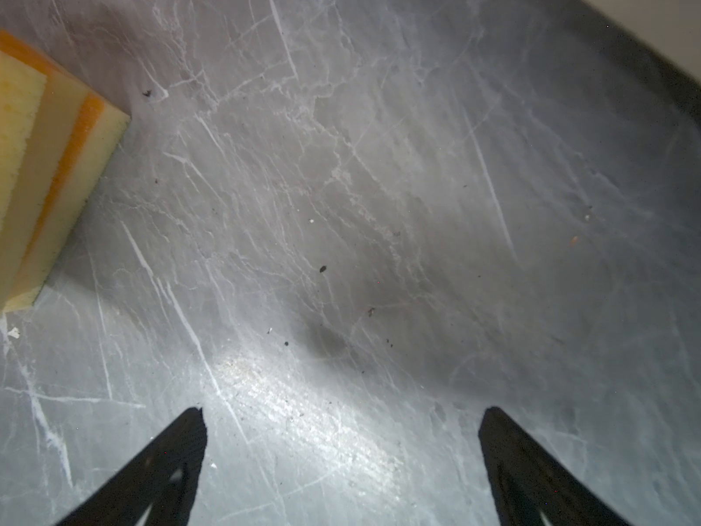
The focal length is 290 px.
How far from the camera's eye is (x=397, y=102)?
131 millimetres

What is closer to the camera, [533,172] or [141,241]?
[533,172]

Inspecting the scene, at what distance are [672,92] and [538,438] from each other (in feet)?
0.455

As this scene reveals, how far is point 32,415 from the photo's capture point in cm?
16.4

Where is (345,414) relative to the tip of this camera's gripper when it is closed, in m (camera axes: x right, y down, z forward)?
(0.000, 0.017, 0.041)

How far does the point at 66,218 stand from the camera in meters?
0.151

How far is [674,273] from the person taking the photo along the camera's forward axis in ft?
0.381

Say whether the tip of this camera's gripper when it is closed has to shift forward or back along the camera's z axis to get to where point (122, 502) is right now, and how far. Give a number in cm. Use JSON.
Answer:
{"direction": "back", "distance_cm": 3.4}

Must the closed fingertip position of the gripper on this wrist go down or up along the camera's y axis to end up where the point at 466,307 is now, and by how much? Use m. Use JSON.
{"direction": "up", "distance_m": 0.030}

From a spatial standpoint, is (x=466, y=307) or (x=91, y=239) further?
(x=91, y=239)

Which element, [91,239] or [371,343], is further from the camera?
[91,239]

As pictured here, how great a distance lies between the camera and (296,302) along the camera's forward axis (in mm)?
139

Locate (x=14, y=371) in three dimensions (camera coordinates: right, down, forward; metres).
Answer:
(-0.191, 0.058, 0.166)

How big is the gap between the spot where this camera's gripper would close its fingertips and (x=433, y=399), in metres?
0.052

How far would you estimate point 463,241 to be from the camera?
0.419 ft

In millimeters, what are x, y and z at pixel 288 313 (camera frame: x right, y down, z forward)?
(-30, 22, 140)

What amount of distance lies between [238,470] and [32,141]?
6.50 inches

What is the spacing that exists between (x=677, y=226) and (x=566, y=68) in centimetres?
7.2

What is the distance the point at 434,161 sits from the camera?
0.129 m

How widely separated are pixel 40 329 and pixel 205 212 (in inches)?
4.62

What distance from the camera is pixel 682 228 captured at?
11.5 cm

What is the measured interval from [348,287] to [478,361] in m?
0.063

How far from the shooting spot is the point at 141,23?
0.151 m

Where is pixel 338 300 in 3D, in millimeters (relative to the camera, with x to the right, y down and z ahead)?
(-6, 16, 136)

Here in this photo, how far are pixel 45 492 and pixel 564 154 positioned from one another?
306mm
